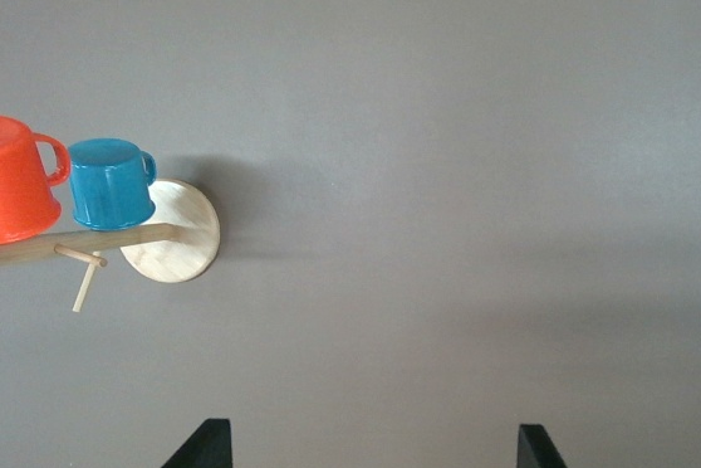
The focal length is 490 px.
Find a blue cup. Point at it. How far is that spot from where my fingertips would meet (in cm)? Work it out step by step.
Where the fingertips would meet: at (375, 451), depth ≈ 16.4 cm
Blue cup: at (113, 174), depth ≈ 45.6 cm
Forward = object depth − fingertip depth = 45.6 − 16.4 = 29.2 cm
Right of the fingertips ≈ -26.5 cm
Down from the fingertips ≈ -15.0 cm
Straight-line distance = √(forward² + right² + down²) = √(29.2² + (-26.5)² + (-15.0)²) = 42.2 cm
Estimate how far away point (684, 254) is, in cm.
59.2
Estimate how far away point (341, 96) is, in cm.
58.3
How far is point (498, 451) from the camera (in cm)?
63.7
